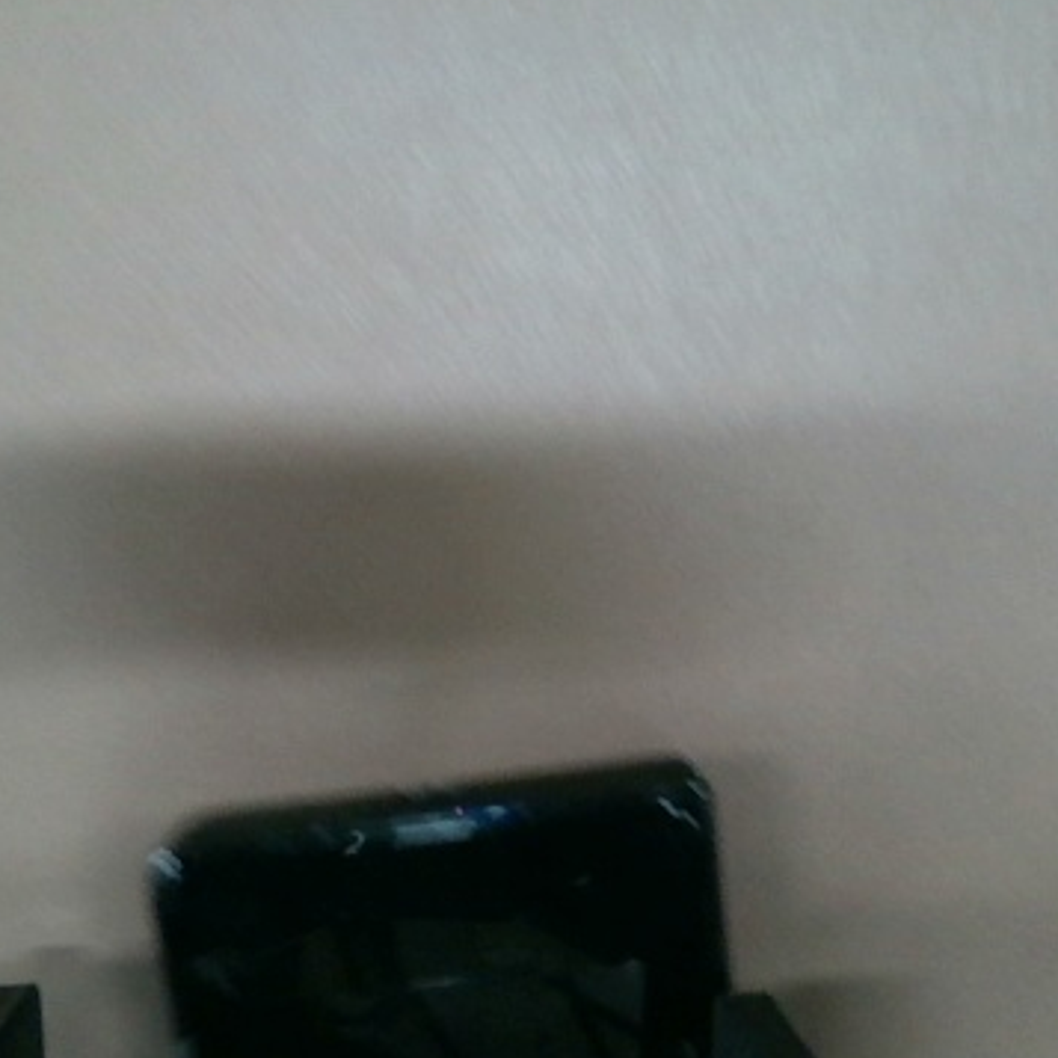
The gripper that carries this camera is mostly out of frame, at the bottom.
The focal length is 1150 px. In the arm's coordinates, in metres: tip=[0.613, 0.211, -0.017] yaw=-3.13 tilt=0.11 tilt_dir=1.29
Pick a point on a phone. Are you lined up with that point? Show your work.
Phone: at (446, 985)
Spot straight below the gripper: (381, 1016)
Offset right in the image ≈ 0.010 m
Offset up in the image ≈ 0.016 m
Image right, in the arm's axes = (cos(yaw), sin(yaw)) = (cos(-3.13), sin(-3.13)) = (-1.000, -0.012)
Image up, in the arm's axes = (-sin(yaw), cos(yaw)) = (0.012, -1.000)
Move = offset right × image right + offset up × image up = 0.010 × (-1.000, -0.012) + 0.016 × (0.012, -1.000) = (-0.010, -0.016) m
Goal = tip + move = (0.613, 0.211) + (-0.010, -0.016) = (0.603, 0.195) m
Length of the move = √((-0.010)² + (-0.016)²) = 0.019 m
Lined up (within 0.02 m)? 0.019 < 0.02, so yes
